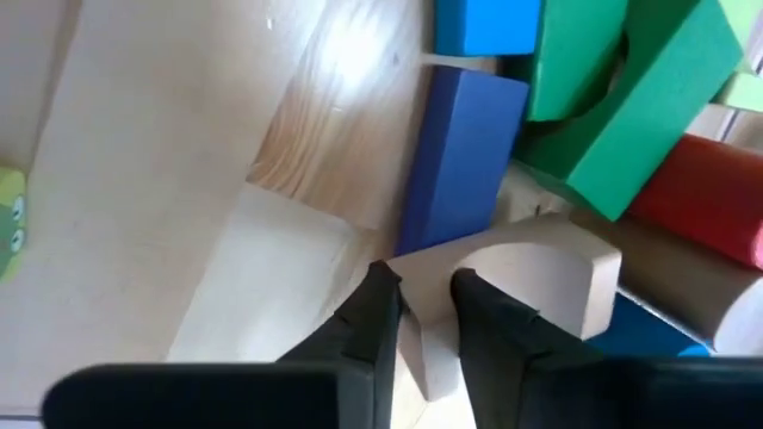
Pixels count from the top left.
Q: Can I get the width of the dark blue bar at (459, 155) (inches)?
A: 1.1 in
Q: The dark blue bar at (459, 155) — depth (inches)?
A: 4.3 in
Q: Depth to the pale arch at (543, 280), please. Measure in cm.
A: 11.5 cm
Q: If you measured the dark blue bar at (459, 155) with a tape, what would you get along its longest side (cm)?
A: 5.0 cm
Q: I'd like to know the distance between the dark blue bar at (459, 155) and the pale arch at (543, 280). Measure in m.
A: 0.046 m
